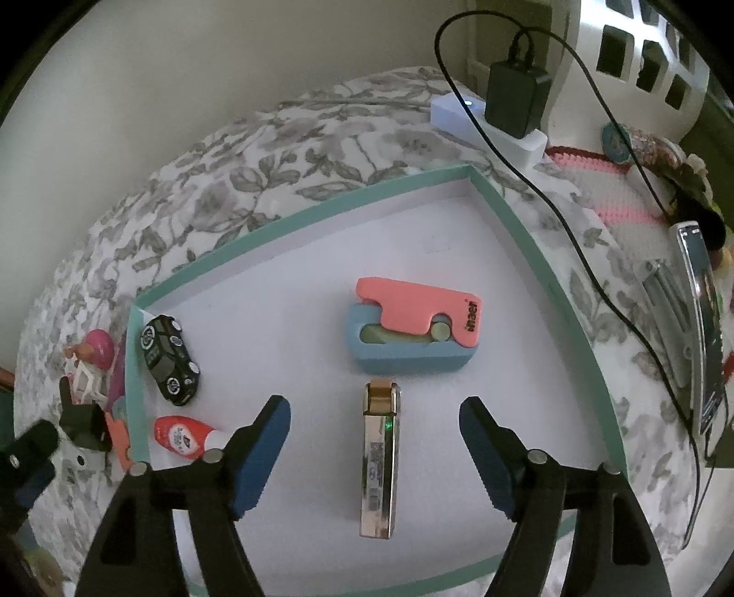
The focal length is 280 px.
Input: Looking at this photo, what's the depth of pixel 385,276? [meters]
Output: The camera is 0.175 m from pixel 385,276.
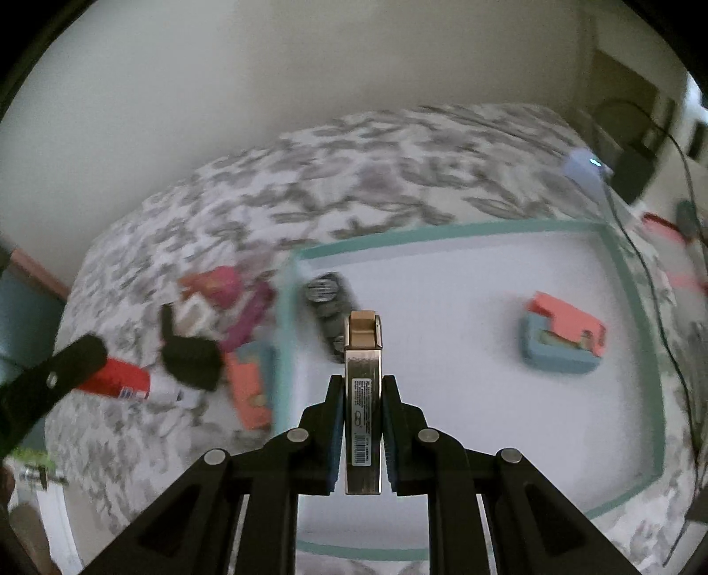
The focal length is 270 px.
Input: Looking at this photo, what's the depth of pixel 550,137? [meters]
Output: The camera is 0.257 m from pixel 550,137.
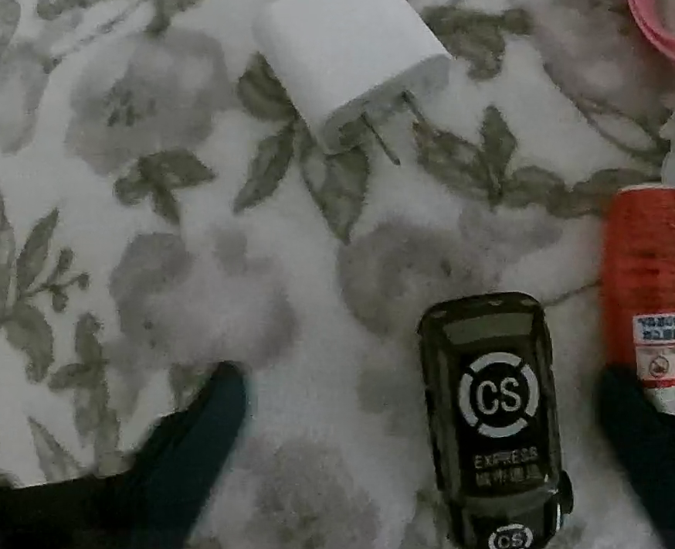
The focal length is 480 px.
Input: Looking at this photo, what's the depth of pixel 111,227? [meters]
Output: The camera is 0.147 m from pixel 111,227.
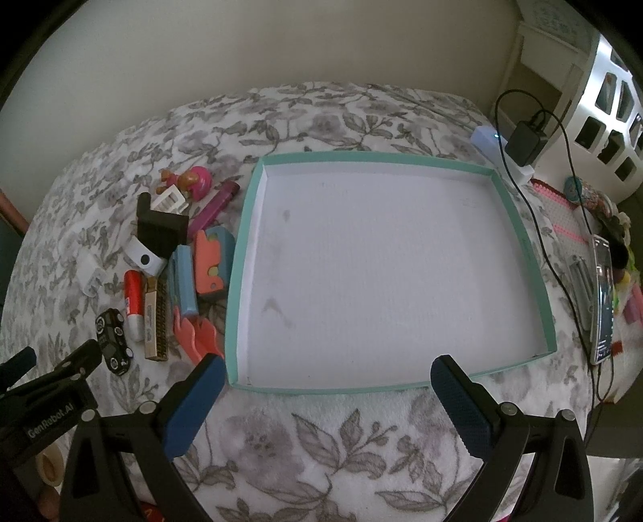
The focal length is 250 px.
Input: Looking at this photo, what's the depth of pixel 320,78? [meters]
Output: The camera is 0.389 m from pixel 320,78.
